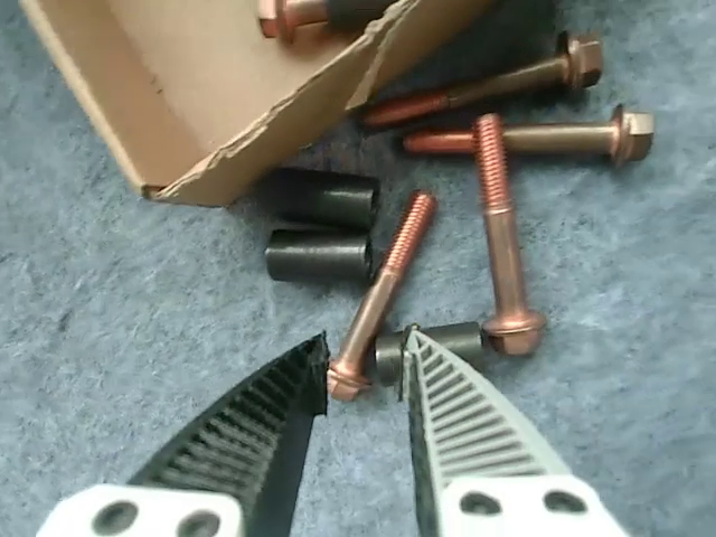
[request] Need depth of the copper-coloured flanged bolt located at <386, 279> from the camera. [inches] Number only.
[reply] 6.7
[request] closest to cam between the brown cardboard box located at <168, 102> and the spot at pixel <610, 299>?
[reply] spot at pixel <610, 299>
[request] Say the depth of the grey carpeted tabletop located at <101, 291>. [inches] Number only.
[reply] 7.9
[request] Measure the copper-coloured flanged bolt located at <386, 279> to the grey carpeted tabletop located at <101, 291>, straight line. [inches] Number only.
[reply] 4.6
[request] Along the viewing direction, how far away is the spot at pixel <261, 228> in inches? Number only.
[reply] 7.4
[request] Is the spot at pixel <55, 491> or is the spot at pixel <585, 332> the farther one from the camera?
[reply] spot at pixel <55, 491>
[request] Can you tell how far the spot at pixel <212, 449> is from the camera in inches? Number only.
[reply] 3.5
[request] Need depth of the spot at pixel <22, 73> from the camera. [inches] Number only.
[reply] 8.1
